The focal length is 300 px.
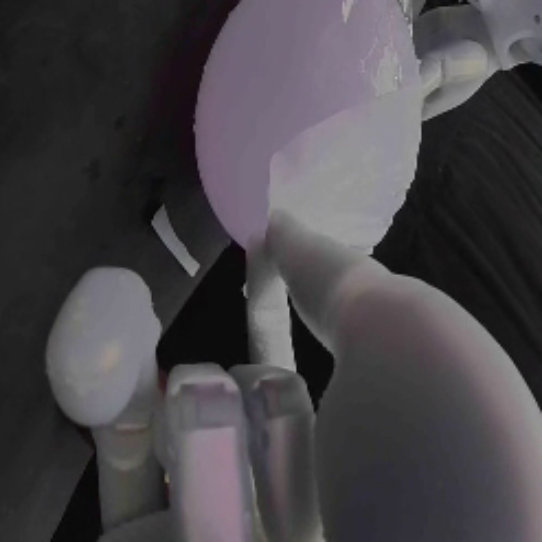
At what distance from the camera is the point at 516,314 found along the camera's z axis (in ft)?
2.783

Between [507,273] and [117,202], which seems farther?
[507,273]

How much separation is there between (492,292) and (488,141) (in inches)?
27.33

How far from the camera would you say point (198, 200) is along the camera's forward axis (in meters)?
0.296

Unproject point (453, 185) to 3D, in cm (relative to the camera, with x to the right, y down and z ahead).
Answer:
(67.8, -28.8, 98.6)

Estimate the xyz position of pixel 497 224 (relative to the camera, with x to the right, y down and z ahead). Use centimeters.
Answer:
(89.4, -18.7, 97.1)

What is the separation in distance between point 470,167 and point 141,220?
50.29 inches

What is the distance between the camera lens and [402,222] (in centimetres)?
87.8

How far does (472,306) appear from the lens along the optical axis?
824 mm

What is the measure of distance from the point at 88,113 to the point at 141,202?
0.085 metres

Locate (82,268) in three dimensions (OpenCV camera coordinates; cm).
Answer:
(-13.5, -0.6, 19.3)

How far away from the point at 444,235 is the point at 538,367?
0.577 metres

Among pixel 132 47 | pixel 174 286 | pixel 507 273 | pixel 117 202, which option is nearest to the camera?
pixel 132 47

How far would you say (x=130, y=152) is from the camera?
0.609 ft

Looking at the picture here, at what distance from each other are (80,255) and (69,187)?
0.046 meters

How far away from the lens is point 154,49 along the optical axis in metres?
0.155

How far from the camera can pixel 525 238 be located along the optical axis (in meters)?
0.989

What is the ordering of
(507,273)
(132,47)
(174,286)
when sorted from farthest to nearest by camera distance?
(507,273)
(174,286)
(132,47)

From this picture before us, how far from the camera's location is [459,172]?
1.020 m

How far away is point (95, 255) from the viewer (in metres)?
0.200

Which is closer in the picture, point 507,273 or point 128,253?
point 128,253

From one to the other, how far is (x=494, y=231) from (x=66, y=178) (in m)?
1.279

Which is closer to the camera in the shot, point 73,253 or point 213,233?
point 73,253
